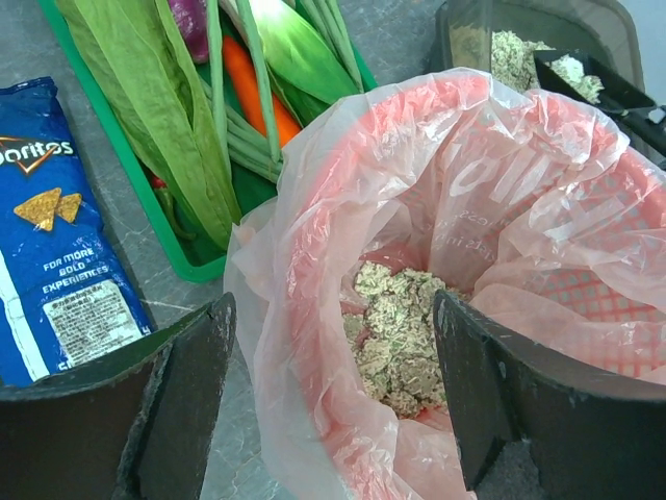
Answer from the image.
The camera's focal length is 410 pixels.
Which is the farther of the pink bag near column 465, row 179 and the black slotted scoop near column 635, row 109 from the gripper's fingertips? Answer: black slotted scoop
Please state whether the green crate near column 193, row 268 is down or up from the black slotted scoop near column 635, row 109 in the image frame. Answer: down
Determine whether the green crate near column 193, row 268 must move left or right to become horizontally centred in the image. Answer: right
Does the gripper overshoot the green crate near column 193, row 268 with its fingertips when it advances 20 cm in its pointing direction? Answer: yes
